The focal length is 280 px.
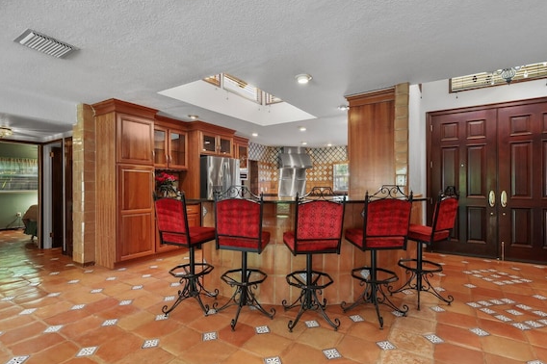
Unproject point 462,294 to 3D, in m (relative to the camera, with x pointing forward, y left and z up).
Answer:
(2.93, -2.02, -1.20)

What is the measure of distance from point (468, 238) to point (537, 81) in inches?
97.4

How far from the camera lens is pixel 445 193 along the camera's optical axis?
3900mm

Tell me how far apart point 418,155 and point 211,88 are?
321 cm

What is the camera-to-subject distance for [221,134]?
572cm

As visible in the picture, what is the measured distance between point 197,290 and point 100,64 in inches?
97.8

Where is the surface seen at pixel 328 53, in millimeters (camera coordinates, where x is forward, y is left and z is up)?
(2555, -507, 1171)

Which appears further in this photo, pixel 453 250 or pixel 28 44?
pixel 453 250

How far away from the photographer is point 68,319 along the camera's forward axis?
2432 millimetres

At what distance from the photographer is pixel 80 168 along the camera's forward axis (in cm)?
411

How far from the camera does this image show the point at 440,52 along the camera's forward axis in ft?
8.30

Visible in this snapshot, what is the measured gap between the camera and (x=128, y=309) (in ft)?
8.59

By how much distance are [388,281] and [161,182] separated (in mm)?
4067

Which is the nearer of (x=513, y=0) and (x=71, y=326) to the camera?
(x=513, y=0)

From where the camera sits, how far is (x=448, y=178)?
4.55 m

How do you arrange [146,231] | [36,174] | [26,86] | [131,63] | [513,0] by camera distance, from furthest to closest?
[36,174], [146,231], [26,86], [131,63], [513,0]

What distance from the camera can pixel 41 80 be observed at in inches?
125

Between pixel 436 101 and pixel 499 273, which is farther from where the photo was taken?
pixel 436 101

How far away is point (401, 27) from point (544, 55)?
1.56 meters

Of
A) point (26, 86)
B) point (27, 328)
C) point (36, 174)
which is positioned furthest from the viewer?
point (36, 174)

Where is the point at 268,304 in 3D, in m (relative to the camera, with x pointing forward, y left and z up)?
(2.71, 0.05, -1.21)

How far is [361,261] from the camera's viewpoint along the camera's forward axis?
2.78 m

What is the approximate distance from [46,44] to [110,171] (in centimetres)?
194
